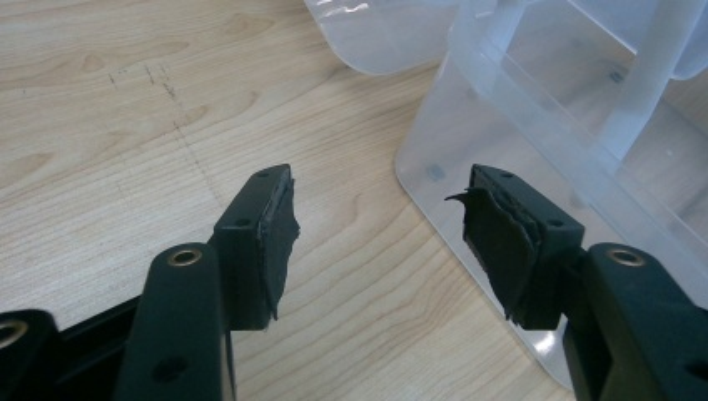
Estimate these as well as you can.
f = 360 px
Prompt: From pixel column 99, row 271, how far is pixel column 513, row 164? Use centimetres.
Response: Close to 19.0 cm.

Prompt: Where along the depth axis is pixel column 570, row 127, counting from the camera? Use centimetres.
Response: Around 12.2 cm.

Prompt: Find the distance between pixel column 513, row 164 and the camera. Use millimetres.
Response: That's 153 mm.

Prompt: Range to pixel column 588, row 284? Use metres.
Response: 0.069 m.

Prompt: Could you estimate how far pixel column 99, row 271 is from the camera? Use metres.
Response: Looks like 0.164 m.

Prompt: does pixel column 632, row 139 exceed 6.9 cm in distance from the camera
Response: yes

